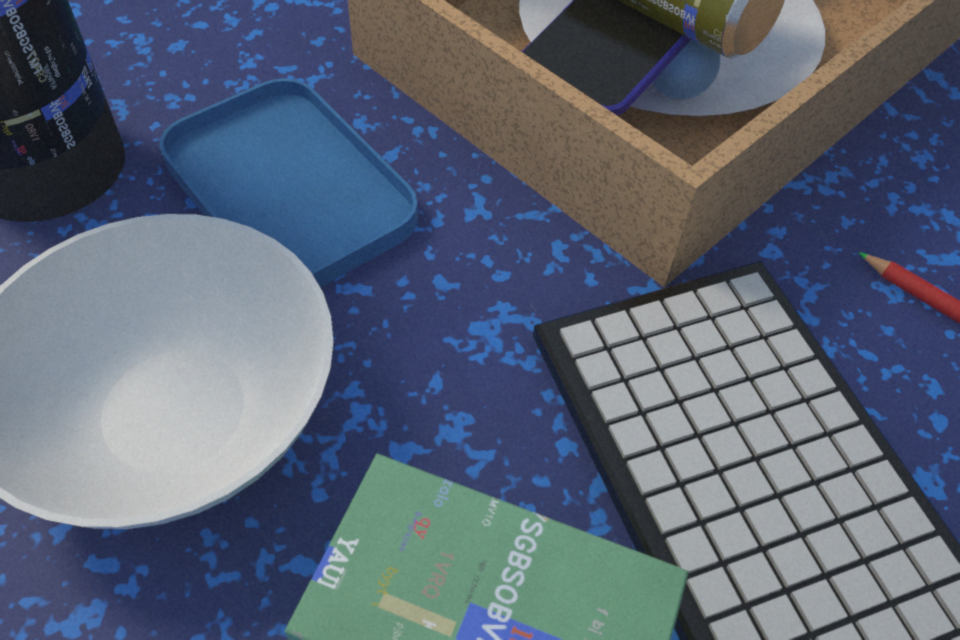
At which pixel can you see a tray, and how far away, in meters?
(292,176), 0.516 meters

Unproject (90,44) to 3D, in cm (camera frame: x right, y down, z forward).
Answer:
(-25.2, -17.8, 58.4)

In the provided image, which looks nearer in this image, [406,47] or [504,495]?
[504,495]

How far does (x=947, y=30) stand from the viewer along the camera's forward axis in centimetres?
57.9

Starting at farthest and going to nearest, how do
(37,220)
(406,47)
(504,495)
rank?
(406,47), (37,220), (504,495)

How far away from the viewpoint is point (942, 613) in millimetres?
365

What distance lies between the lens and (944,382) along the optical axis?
17.77 inches

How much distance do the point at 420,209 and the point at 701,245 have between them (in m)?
0.16

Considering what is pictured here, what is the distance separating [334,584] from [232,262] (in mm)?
189

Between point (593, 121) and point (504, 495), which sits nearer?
point (504, 495)

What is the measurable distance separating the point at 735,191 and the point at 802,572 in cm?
19.5

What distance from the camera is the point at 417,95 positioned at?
0.56m

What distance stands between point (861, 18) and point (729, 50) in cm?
19.7

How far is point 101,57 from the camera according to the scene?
0.58 metres

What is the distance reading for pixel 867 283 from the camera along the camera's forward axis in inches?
19.18

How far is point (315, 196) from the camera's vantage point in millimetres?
508

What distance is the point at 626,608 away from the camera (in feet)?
1.00

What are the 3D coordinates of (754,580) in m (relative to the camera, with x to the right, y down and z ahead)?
(0.113, 0.107, 0.371)
